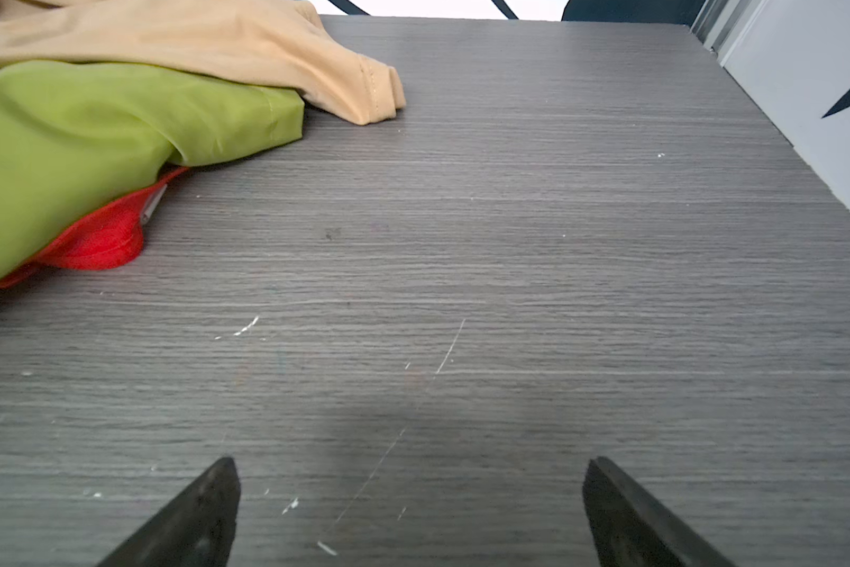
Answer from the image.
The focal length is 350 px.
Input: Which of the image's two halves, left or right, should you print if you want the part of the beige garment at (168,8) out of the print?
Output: right
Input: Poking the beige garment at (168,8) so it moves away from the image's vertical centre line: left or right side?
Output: right
